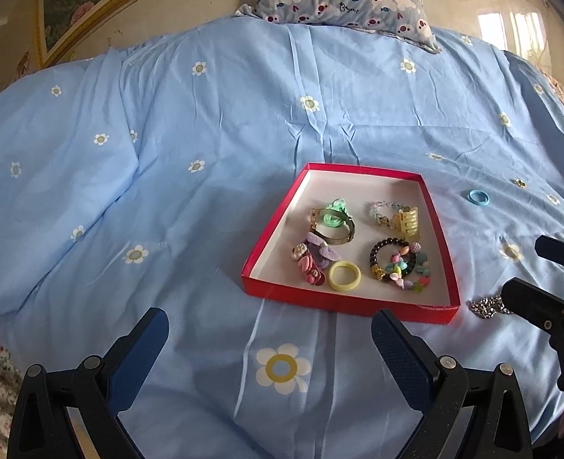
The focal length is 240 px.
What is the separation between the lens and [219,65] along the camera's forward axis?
1.759 ft

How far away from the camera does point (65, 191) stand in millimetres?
426

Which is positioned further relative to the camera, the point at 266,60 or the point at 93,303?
the point at 266,60

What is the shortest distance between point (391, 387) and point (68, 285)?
0.499 meters

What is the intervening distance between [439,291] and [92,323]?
43.3 centimetres

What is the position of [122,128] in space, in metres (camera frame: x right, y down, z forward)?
(-0.498, -0.329, 0.606)

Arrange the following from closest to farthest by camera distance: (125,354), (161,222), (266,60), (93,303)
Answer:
(125,354), (93,303), (161,222), (266,60)

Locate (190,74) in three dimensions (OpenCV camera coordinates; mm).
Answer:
(-250, -442, 555)

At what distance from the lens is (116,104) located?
0.587 metres

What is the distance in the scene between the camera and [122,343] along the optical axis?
6.7 centimetres

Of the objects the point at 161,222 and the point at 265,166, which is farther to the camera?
the point at 265,166

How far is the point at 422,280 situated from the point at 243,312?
18.8 centimetres

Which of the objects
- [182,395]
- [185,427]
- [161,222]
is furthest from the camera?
[161,222]

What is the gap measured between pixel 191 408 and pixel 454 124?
76.0 cm

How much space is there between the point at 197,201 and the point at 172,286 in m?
0.212

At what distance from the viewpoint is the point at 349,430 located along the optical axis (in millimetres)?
123

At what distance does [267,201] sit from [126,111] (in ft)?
2.063

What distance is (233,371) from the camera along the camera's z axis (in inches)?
7.18

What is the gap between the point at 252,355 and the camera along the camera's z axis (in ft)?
0.614

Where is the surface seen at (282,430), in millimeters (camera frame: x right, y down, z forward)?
(2, 149, 137)

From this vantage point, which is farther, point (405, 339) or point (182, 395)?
point (182, 395)

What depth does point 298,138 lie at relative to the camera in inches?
21.85

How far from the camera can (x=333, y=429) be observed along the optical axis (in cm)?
12.6
